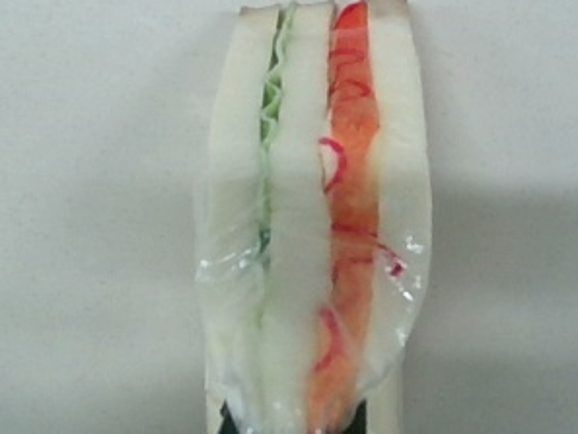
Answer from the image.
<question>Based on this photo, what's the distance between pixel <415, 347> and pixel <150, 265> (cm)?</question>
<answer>8.4 cm</answer>
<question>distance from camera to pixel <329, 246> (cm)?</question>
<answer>13.8 cm</answer>
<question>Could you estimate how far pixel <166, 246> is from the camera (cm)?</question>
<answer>22.8 cm</answer>
